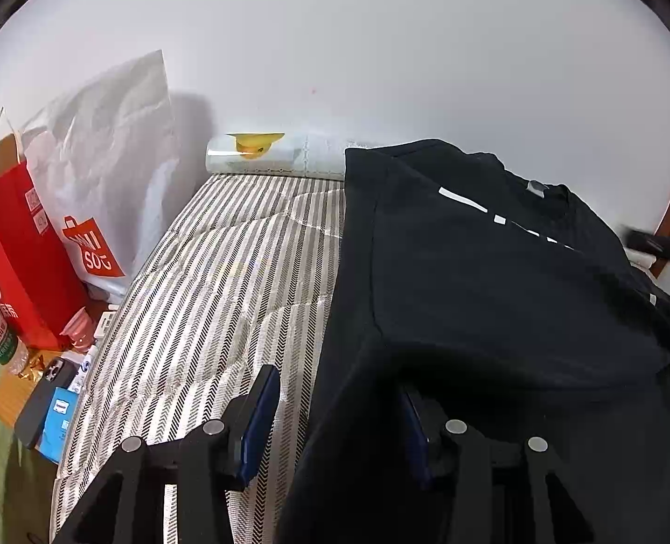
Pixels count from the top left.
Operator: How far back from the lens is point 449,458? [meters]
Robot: about 0.062 m
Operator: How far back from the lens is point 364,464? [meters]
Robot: about 0.090 m
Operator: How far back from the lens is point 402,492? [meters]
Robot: about 0.087 m
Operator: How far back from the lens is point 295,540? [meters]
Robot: about 0.066 m
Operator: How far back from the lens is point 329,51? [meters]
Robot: about 0.263 m
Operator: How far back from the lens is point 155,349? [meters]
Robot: about 0.136 m
